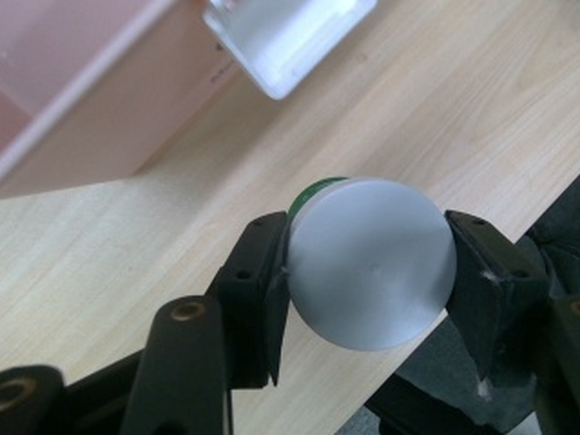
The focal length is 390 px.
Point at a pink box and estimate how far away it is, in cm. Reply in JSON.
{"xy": [80, 77], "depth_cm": 8.2}
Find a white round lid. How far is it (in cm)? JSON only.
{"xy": [372, 249], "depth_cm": 9.0}
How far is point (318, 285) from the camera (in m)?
0.090
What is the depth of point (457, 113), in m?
0.236
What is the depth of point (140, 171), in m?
0.207
